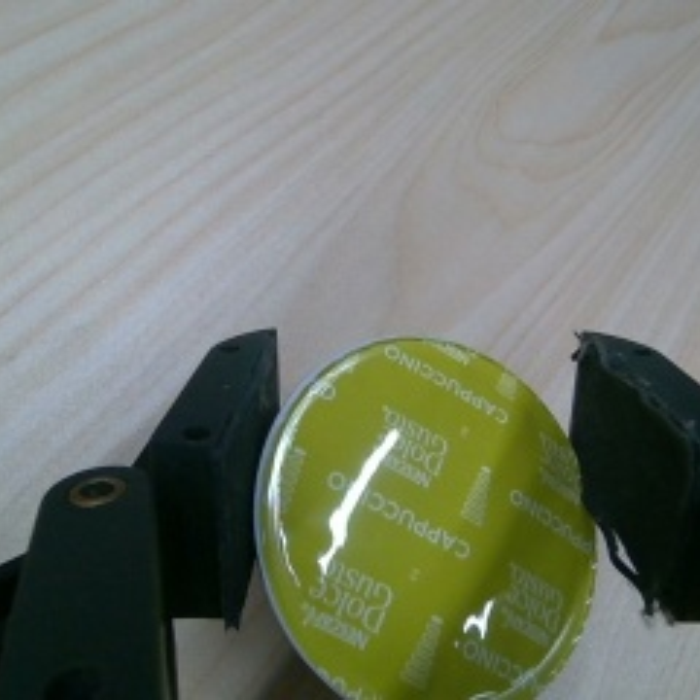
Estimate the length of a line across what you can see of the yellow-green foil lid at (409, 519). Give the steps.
True size: about 4.3 cm
Edge pixels: (258, 519), (590, 519)
Apparent size = 590 - 258 = 332 px
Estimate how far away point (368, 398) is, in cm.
7.9
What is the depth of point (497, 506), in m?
0.08
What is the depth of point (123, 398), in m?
0.12
